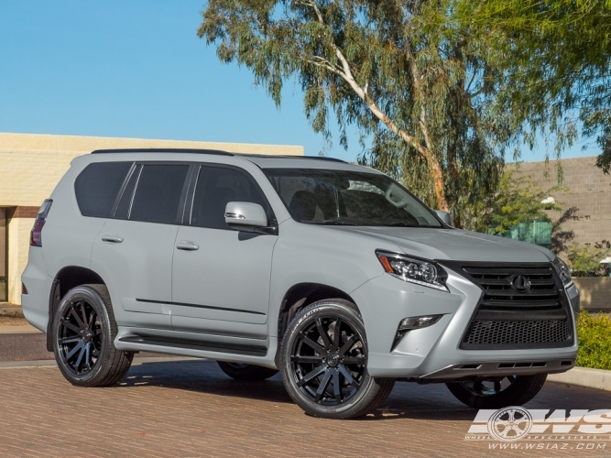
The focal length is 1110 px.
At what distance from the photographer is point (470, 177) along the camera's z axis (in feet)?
98.6

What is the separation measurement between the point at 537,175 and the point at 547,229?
10.1 feet

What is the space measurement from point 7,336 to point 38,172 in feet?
41.2

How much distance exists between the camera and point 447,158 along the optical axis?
29.7 meters

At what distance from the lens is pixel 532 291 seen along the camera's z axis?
28.1 ft

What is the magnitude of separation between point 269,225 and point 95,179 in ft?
8.56

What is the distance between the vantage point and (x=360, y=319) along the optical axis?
8419mm

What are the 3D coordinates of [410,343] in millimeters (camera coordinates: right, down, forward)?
(774, 838, 8159)

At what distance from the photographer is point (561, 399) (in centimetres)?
1040

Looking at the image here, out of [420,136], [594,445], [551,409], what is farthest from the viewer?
[420,136]

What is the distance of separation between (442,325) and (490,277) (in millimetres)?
592

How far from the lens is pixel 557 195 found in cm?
5124

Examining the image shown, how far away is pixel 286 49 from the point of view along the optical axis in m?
30.6

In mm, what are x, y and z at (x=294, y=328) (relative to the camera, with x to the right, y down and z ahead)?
(-87, 785, 8774)

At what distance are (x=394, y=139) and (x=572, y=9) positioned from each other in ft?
58.1

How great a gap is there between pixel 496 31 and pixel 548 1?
1.56m

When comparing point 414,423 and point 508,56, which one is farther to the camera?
point 508,56

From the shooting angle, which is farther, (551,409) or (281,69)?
(281,69)

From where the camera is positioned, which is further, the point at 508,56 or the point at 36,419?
the point at 508,56

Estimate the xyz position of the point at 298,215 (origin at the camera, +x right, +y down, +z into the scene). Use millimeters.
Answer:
(-61, -111, 9290)

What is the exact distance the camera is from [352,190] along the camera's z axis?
9.84 m

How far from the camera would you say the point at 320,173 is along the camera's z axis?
392 inches

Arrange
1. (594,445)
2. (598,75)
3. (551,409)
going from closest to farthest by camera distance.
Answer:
(594,445) → (551,409) → (598,75)
